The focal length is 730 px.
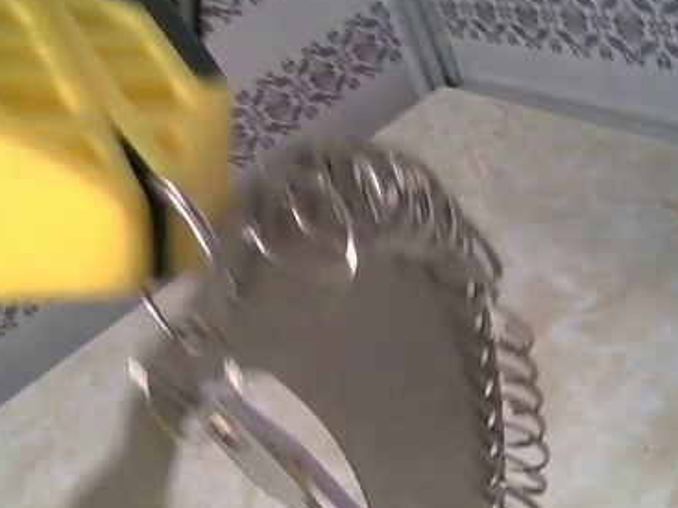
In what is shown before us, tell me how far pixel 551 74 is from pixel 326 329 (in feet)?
2.175

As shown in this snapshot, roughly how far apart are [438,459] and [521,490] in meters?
0.292

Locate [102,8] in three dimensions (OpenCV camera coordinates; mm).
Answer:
(-44, -45, 139)

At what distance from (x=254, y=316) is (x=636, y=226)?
472 millimetres

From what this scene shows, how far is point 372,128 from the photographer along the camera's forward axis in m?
0.856

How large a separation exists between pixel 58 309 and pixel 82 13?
2.145 feet

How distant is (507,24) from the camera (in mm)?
727

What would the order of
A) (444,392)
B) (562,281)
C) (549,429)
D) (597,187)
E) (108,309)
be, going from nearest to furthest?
(444,392) → (549,429) → (562,281) → (597,187) → (108,309)

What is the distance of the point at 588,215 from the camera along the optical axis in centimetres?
54.9

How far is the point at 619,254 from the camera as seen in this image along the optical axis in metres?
0.503

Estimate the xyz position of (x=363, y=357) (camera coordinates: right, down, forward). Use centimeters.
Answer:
(0.4, 1.6, 11.3)

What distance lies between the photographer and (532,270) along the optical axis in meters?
0.526

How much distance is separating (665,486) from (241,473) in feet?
0.883

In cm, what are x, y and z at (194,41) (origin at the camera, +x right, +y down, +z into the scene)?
(-2.7, -3.9, 13.8)

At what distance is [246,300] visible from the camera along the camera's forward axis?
0.335ft

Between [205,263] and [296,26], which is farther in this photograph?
[296,26]

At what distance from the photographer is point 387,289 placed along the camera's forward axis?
0.114m

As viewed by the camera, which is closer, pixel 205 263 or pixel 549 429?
pixel 205 263

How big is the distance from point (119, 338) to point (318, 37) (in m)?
0.373

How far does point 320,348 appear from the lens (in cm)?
10.9

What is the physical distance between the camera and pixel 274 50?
768 mm

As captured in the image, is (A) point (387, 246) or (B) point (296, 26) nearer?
(A) point (387, 246)

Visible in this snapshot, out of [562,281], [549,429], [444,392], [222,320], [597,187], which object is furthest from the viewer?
[597,187]
